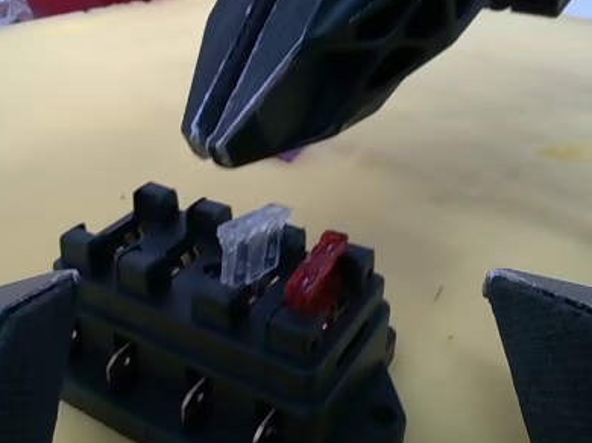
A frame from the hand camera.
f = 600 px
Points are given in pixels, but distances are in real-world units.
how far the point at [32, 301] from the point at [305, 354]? 5 cm
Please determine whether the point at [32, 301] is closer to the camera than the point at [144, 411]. Yes
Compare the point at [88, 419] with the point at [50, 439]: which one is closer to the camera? The point at [50, 439]
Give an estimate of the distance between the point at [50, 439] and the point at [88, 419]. 4 cm
